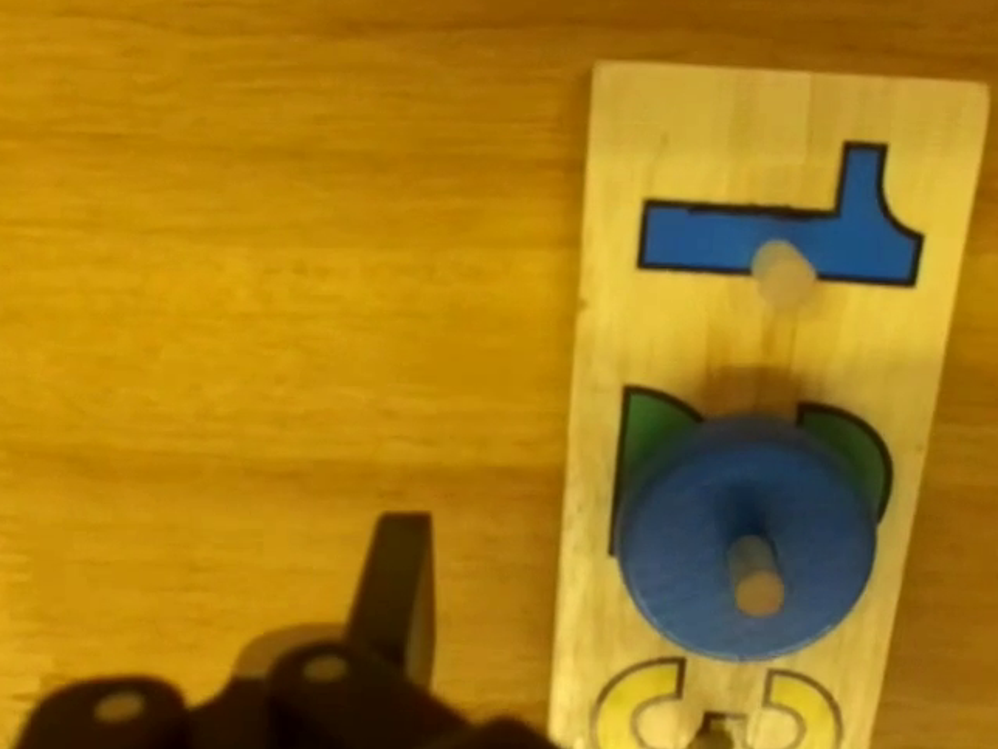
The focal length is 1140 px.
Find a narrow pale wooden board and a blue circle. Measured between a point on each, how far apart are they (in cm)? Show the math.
Narrow pale wooden board: pixel (712, 134), depth: about 16.1 cm
Blue circle: pixel (746, 479), depth: about 16.4 cm
Offset across the image: about 4.9 cm
Depth offset = 16.4 - 16.1 = 0.3 cm
Total distance = sqrt(offset across the image^2 + depth offset^2) = sqrt(4.9^2 + 0.3^2) = 4.9 cm
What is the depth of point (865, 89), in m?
0.16
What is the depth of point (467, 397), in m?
0.18
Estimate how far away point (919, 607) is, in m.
0.19
